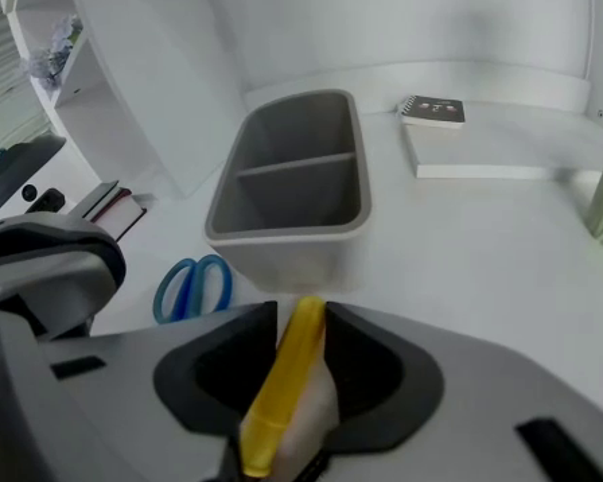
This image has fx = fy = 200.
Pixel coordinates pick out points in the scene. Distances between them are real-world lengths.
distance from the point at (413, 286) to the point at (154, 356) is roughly 135 millimetres
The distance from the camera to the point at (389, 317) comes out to 90 millimetres.
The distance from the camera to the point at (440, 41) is 182 millimetres.
